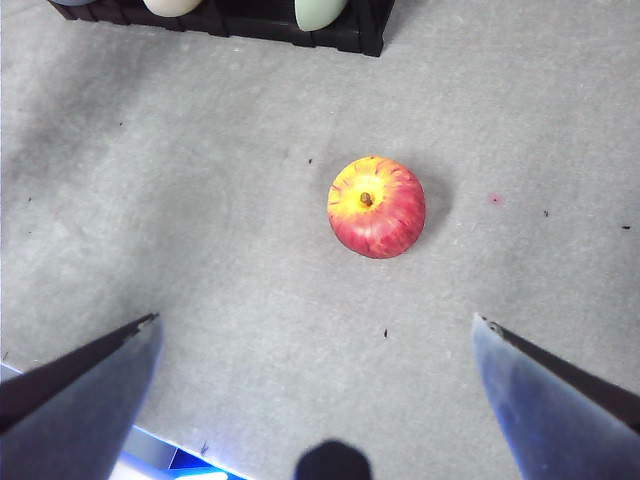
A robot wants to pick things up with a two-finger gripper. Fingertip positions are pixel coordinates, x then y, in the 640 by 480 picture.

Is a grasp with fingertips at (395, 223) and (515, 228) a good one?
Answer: No

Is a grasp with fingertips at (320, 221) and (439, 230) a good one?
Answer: Yes

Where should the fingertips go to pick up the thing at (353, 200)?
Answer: [[322, 235], [436, 191]]

